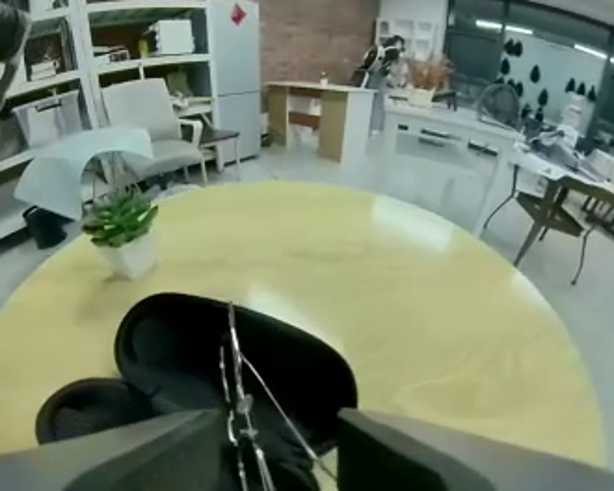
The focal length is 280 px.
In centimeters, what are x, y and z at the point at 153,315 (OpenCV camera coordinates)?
(-10.9, 4.9, 17.7)

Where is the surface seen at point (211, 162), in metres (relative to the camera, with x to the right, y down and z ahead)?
(-0.901, -0.806, 2.548)

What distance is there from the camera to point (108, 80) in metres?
1.704

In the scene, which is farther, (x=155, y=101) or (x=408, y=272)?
(x=155, y=101)

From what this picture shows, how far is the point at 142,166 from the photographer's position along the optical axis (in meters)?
1.497

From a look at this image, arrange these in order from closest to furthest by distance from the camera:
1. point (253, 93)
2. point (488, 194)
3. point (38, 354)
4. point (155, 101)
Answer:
point (38, 354), point (488, 194), point (155, 101), point (253, 93)

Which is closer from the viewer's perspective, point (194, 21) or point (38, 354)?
point (38, 354)

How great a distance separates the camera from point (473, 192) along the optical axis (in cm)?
248.9

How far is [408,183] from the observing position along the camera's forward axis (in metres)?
2.470

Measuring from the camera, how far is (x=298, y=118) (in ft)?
10.574

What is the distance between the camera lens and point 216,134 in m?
2.065

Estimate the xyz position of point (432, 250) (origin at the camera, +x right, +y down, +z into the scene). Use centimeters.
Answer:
(15.0, 0.4, 32.5)

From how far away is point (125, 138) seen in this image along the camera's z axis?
1088 mm

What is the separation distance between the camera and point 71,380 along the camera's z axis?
0.153 metres

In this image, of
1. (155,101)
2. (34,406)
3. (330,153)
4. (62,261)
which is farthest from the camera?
(330,153)

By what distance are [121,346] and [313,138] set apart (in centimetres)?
362.0

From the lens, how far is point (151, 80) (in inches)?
63.91

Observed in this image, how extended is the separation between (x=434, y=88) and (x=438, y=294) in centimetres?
120.4

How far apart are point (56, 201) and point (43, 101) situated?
0.897 metres

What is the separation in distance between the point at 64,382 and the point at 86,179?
2.127 m

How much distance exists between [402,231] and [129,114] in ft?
6.591

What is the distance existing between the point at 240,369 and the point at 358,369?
86 millimetres

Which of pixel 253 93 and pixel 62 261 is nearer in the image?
pixel 62 261
